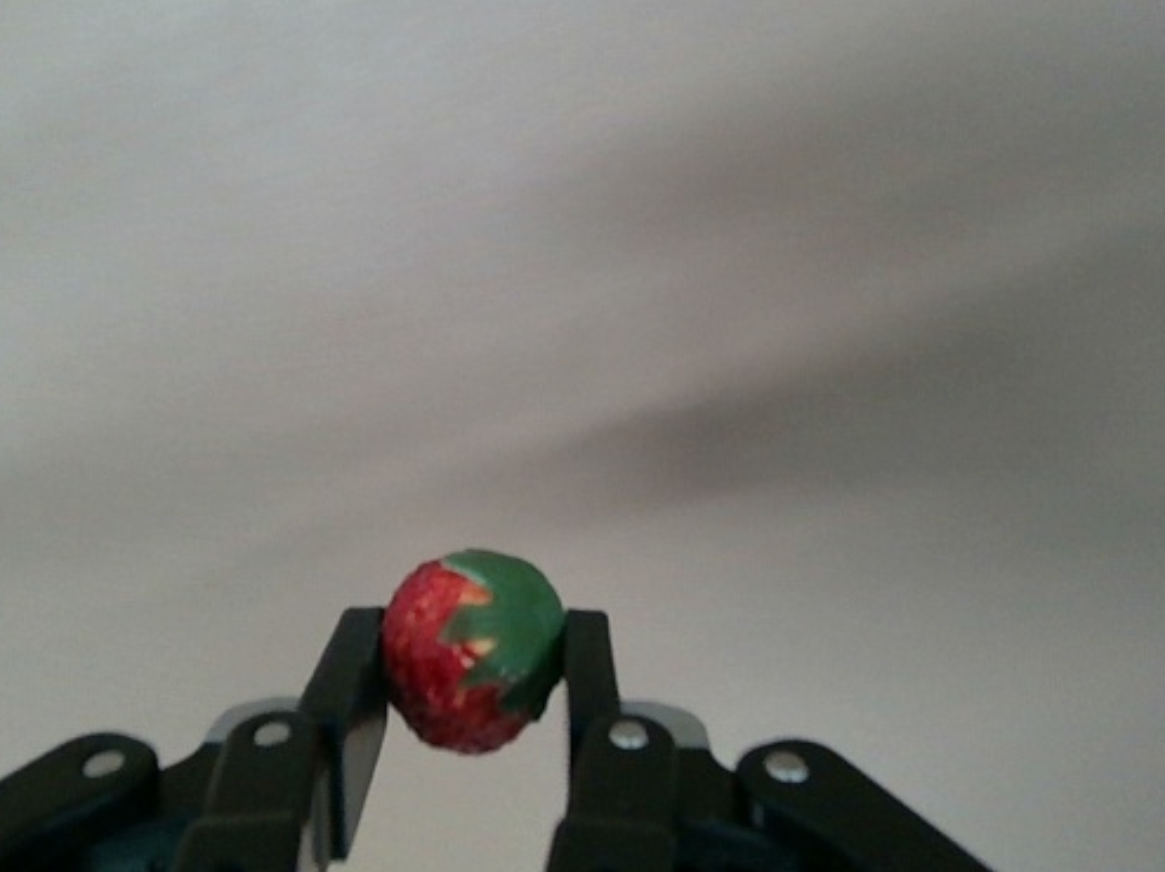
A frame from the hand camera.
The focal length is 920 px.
How wide does the red strawberry at pixel (472, 628) measure?
(A) 1.3cm (B) 2.8cm (C) 0.6cm
(B)
